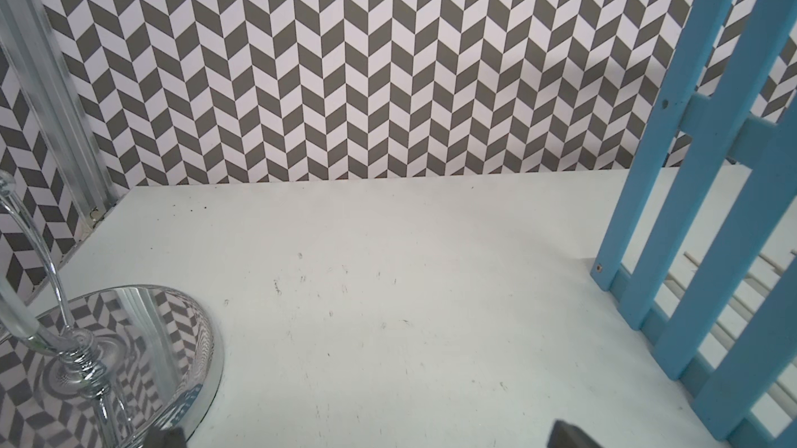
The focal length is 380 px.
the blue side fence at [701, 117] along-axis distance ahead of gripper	15.5 cm
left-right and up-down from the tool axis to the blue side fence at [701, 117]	20.3 cm right, 3.9 cm up
